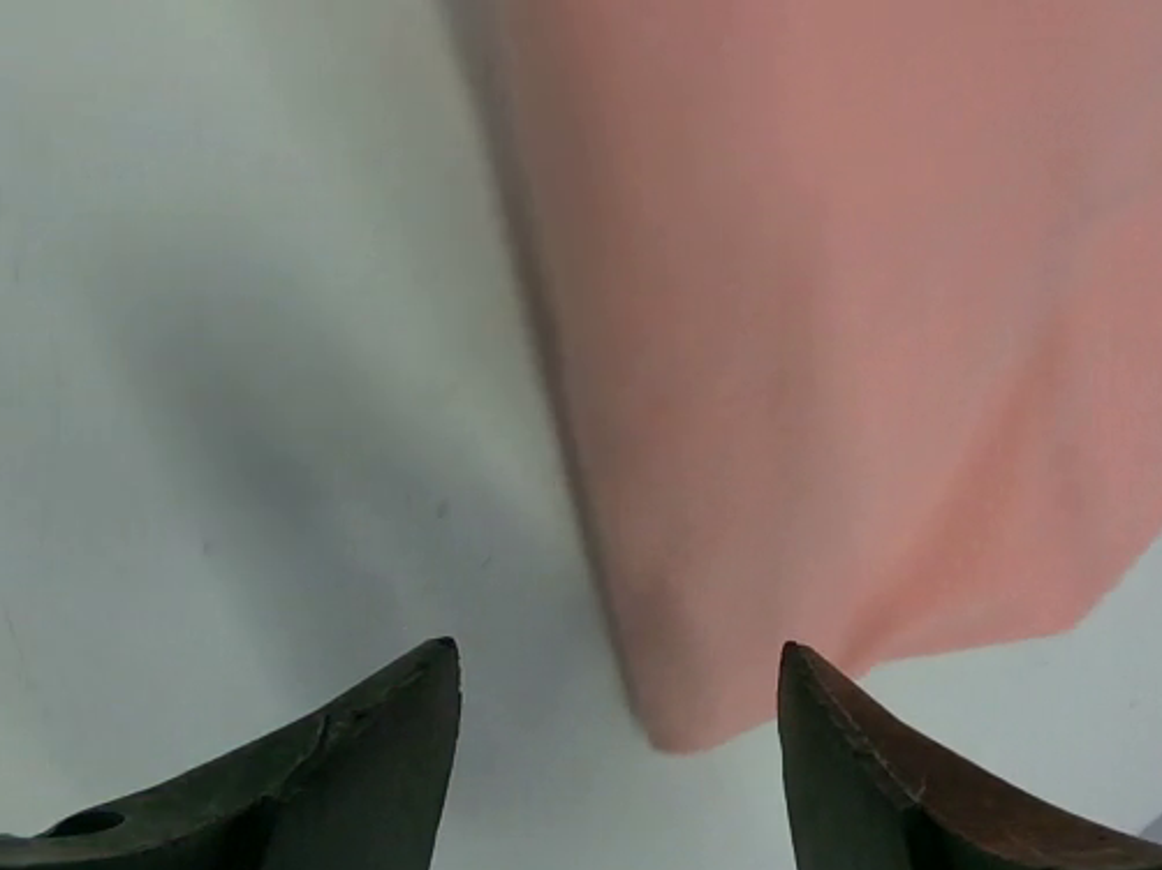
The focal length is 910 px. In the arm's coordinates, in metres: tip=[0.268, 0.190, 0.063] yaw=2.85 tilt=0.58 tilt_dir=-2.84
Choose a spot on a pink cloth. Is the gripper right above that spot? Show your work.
Pink cloth: at (931, 288)
Spot straight below the gripper: (501, 519)
Gap right in the picture ≈ 0.088 m
Gap up in the picture ≈ 0.041 m
Picture right, in the arm's axes = (cos(yaw), sin(yaw)) = (cos(2.85), sin(2.85)) = (-0.958, 0.287)
Picture up, in the arm's axes = (-sin(yaw), cos(yaw)) = (-0.287, -0.958)
Move = gap right * picture right + gap up * picture up = 0.088 * (-0.958, 0.287) + 0.041 * (-0.287, -0.958) = (-0.096, -0.014) m
Goal = tip + move = (0.268, 0.190) + (-0.096, -0.014) = (0.172, 0.176) m
Length of the move = sqrt((-0.096)^2 + (-0.014)^2) = 0.097 m
Lined up (within 0.02 m)? 0.097 >= 0.02, so no
